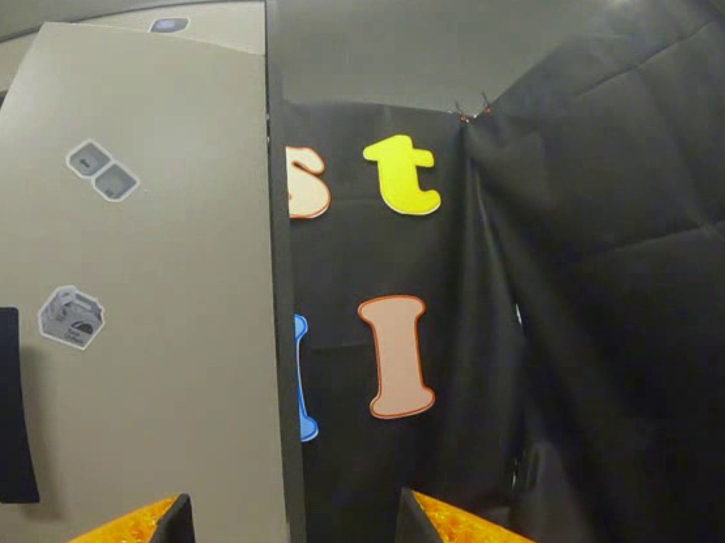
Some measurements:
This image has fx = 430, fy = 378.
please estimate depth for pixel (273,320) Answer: 34.8 cm, roughly.
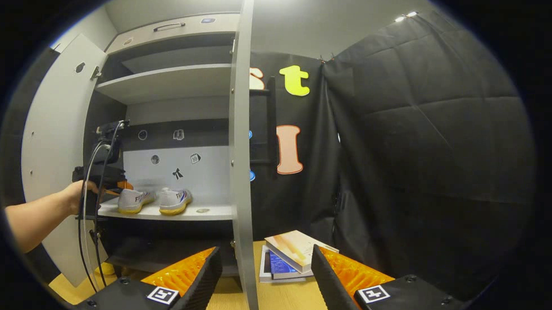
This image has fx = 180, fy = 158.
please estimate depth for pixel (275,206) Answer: 105.1 cm, roughly.
